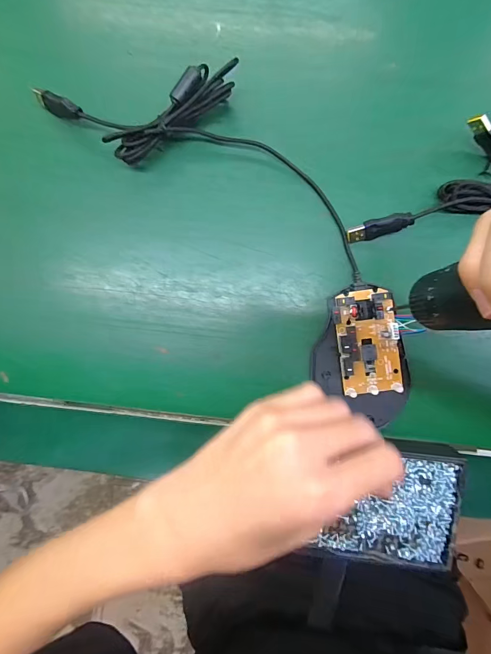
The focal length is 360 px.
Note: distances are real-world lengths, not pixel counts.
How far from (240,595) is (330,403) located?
297mm

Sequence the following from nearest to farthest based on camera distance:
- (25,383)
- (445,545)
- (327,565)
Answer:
(445,545)
(25,383)
(327,565)

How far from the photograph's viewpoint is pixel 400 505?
0.899ft

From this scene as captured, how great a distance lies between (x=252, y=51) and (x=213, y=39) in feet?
0.11

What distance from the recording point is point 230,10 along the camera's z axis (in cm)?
28.2

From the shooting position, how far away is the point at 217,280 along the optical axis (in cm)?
29.0

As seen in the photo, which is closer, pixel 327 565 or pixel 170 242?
pixel 170 242

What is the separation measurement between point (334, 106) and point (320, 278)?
0.451 ft

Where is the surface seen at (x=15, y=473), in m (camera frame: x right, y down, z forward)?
(-0.654, 0.417, 1.019)

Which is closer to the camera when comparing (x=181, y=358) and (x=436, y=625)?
(x=181, y=358)

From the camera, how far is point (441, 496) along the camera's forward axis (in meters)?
0.27

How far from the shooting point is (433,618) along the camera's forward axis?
0.37 m

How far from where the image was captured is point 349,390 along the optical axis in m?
0.28

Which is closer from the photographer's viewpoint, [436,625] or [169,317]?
[169,317]

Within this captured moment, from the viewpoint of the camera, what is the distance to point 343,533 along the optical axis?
28.1 centimetres

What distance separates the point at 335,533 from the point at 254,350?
15.7 cm

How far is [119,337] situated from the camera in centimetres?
29.1

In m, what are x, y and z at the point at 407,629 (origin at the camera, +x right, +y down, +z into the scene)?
(0.162, 0.302, 0.359)

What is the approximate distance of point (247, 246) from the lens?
28.6 cm

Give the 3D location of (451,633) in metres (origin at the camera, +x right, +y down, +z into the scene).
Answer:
(0.214, 0.317, 0.372)

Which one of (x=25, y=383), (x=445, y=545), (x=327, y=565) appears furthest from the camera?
(x=327, y=565)

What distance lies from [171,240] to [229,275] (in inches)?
2.14

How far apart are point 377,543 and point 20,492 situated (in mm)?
1101
